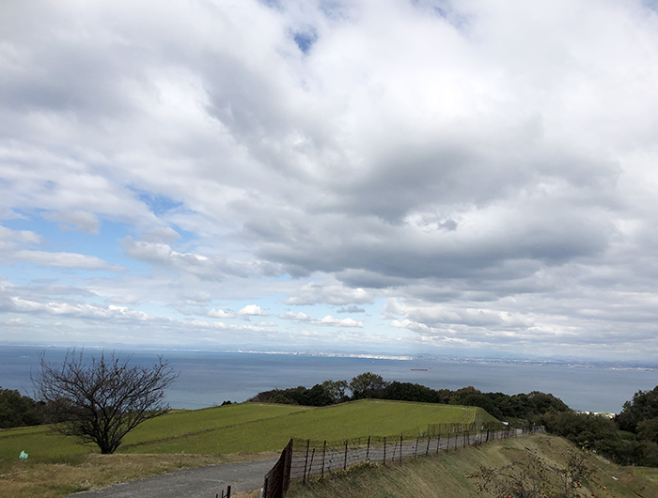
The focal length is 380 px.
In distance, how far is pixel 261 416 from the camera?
56.8 m

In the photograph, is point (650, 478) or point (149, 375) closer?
point (149, 375)

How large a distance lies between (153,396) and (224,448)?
12.2 meters

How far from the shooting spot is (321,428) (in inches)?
1889

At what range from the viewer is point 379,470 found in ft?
72.6

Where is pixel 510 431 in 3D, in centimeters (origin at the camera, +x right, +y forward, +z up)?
(2365, 4891, -2377)

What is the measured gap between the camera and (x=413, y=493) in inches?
868

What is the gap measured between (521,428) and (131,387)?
5630 cm

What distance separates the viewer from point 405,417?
58.2m

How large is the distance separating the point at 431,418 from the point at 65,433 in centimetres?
4863

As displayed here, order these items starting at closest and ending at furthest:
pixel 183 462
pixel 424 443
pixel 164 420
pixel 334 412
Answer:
pixel 183 462, pixel 424 443, pixel 164 420, pixel 334 412

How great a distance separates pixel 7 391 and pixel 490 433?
246 ft

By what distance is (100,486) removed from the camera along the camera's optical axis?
47.3ft

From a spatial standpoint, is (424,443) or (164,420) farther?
(164,420)

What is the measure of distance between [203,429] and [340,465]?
31.2 m

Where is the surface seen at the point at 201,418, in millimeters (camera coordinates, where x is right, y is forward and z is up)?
(-18263, 53938, -24328)

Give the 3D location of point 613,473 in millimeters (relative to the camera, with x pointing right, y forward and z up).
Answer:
(37961, 50219, -29929)

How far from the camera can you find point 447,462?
95.1ft

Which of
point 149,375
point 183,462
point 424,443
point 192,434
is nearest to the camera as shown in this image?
point 183,462

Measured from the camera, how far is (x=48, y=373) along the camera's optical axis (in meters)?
23.1

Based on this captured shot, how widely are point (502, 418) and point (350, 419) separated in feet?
129

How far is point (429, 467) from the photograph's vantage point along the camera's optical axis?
26422 mm

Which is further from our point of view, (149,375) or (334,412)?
(334,412)
